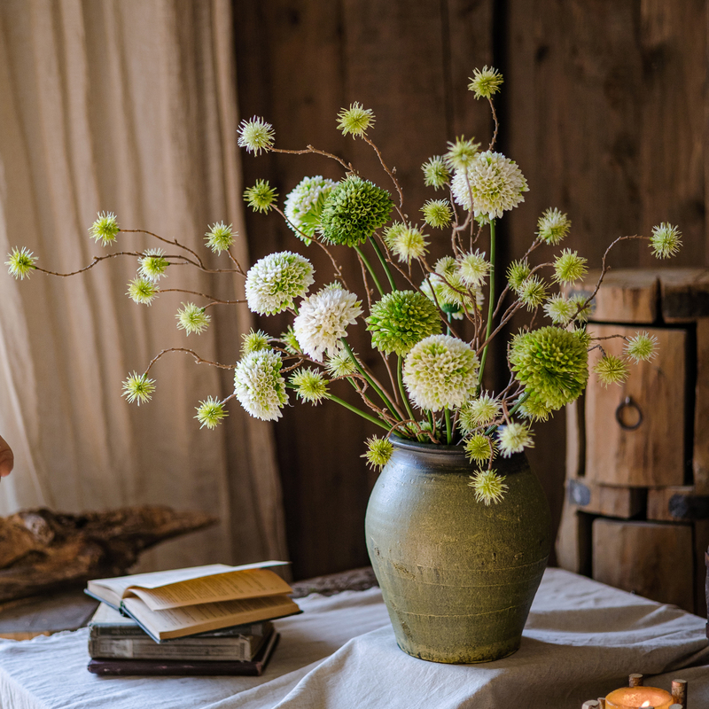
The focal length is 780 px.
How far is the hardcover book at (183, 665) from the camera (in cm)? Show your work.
Edge pixels: (90, 672), (278, 643)
Actual size ≈ 24.1 cm
Size in the image = √((278 − 90)² + (672 − 643)²) = 190 px
Depth = focal length × actual size ÷ size in the image = 780 × 24.1 ÷ 190 = 98.9 cm
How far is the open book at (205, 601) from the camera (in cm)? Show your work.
Edge pixels: (85, 590), (287, 564)
Actual size ≈ 26.6 cm
Size in the image = √((287 − 85)² + (590 − 564)²) = 204 px
Depth = focal length × actual size ÷ size in the image = 780 × 26.6 ÷ 204 = 101.7 cm
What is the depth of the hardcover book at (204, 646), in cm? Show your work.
Edge pixels: (89, 630), (268, 636)
Actual size ≈ 22.7 cm
Size in the image = √((268 − 89)² + (636 − 630)²) = 179 px
Depth = focal length × actual size ÷ size in the image = 780 × 22.7 ÷ 179 = 98.9 cm
